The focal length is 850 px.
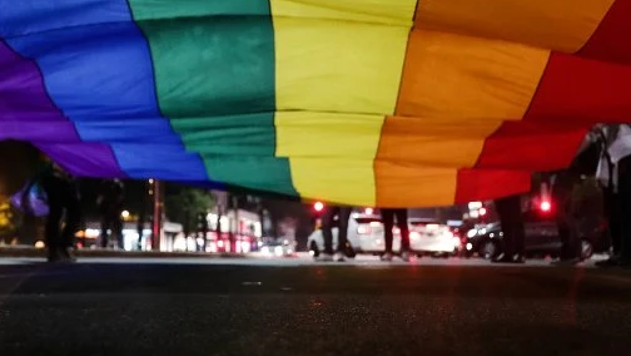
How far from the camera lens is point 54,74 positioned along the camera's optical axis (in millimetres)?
6767

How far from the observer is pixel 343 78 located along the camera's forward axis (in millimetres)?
6402

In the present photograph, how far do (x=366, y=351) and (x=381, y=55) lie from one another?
4.42 metres

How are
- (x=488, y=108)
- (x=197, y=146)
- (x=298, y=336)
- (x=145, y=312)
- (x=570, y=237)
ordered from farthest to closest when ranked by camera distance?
(x=570, y=237) > (x=197, y=146) > (x=488, y=108) > (x=145, y=312) > (x=298, y=336)

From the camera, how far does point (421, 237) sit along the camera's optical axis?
2371 centimetres

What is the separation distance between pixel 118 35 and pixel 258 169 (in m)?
2.71

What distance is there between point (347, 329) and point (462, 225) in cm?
2442

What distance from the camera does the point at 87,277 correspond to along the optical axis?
16.1 ft

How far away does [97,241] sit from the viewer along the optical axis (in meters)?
44.2

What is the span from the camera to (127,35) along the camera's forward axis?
6.18 metres

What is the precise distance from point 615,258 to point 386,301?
18.4ft

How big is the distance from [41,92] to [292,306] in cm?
486

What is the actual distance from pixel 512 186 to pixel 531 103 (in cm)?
263

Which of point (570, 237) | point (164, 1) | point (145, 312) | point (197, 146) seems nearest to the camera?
point (145, 312)

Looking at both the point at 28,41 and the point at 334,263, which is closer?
the point at 28,41

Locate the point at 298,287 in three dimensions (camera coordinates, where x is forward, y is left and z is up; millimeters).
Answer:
(4130, 85, -521)

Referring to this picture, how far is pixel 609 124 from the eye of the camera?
7776mm

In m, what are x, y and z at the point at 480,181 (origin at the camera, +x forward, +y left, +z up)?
(8.78, -1.66, -0.02)

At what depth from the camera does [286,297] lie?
3378 millimetres

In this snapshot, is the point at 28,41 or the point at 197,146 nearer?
the point at 28,41

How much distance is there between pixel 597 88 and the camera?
6.36 m

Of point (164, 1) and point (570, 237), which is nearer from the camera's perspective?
point (164, 1)

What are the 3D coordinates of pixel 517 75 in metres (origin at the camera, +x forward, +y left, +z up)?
(6.17, -1.45, 0.74)
